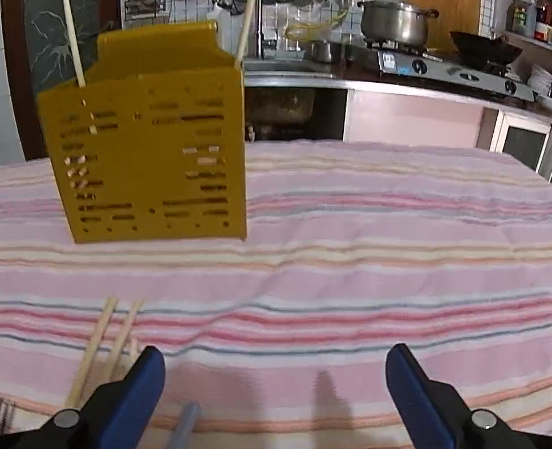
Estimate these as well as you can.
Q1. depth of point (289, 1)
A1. I'd estimate 1.185 metres.

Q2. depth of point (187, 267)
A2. I'd estimate 0.242 metres.

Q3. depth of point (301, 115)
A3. I'd estimate 1.088 metres.

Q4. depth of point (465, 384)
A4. I'd estimate 0.159 metres.

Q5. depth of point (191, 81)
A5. I'd estimate 0.212 metres.

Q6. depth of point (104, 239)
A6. I'd estimate 0.268 metres.

